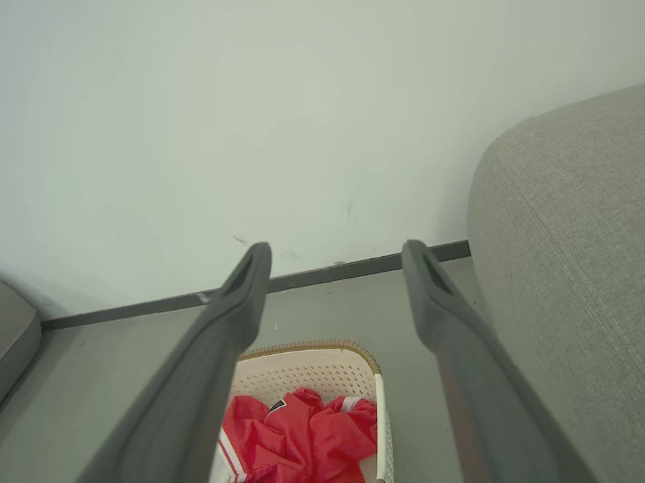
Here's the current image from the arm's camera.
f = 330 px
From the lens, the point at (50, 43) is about 48 cm away.
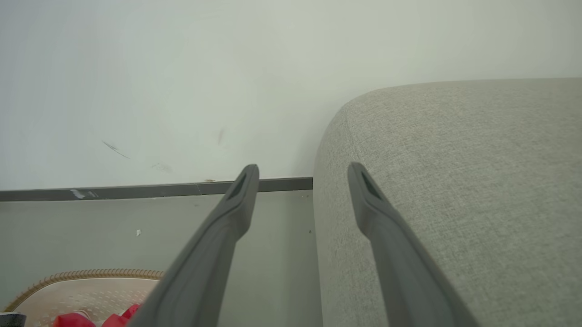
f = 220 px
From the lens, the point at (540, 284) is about 10 cm away.
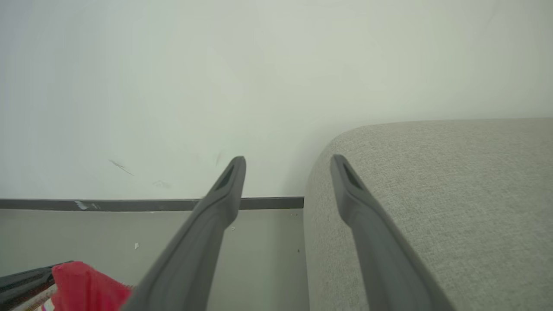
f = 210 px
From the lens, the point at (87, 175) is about 53 cm away.
